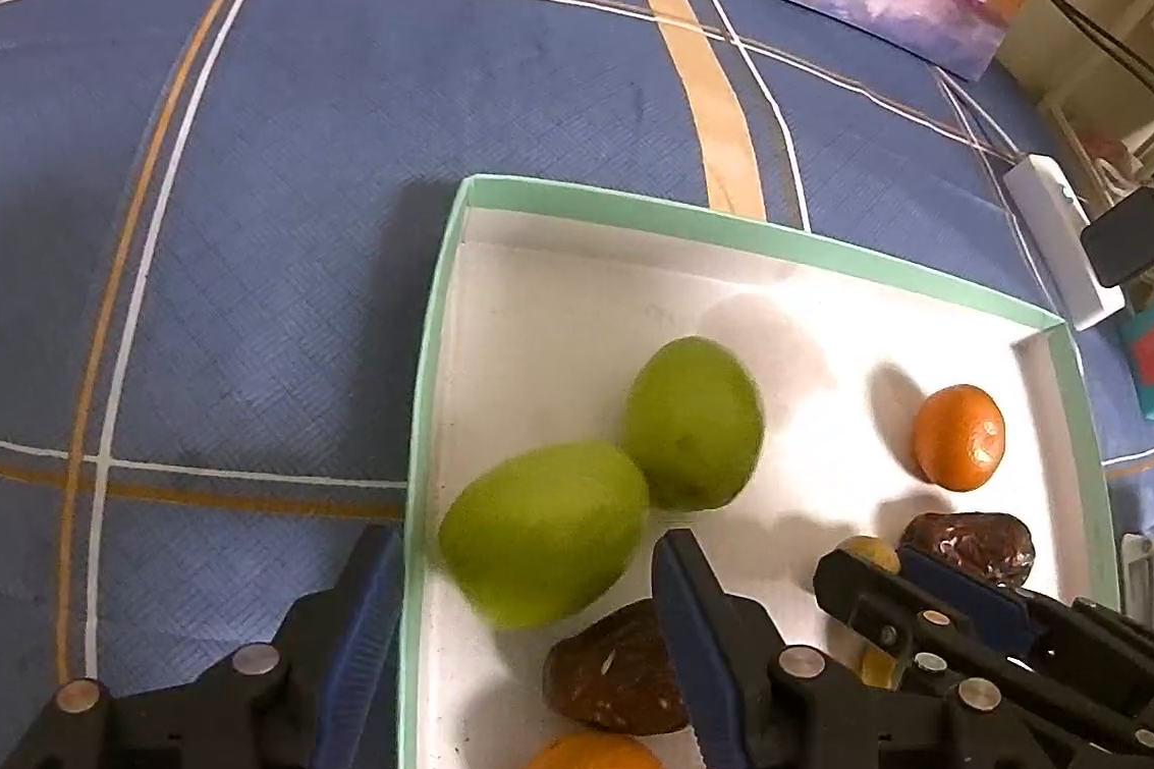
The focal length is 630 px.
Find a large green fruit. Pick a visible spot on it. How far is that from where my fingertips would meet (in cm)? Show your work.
Where the fingertips would meet: at (519, 536), depth ≈ 13.1 cm
Large green fruit: at (542, 533), depth ≈ 12.6 cm
Ahead = object depth - fingertip depth = 12.6 - 13.1 = -0.5 cm
Right of the fingertips ≈ 0.5 cm
Down from the fingertips ≈ -0.2 cm
Distance = √(ahead² + right² + down²) = √((-0.5)² + 0.5² + (-0.2)²) = 0.7 cm
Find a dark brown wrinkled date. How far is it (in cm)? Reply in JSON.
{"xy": [610, 675], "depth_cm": 12.9}
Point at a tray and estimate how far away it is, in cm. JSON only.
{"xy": [559, 289], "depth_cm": 19.2}
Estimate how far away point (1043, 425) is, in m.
0.225
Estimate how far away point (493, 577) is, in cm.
12.8
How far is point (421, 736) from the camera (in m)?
0.135
